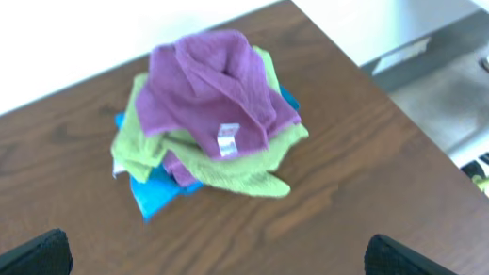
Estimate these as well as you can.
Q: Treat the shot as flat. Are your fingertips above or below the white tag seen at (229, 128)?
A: Below.
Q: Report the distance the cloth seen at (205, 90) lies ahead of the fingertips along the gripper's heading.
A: Roughly 23.0 centimetres.
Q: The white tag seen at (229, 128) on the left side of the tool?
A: No.
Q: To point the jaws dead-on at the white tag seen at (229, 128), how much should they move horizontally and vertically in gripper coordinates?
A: 1.4 centimetres right; 4.8 centimetres down.
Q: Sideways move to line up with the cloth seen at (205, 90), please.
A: 1.1 centimetres left.
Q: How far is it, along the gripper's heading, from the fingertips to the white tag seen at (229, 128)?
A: Roughly 23.1 centimetres.
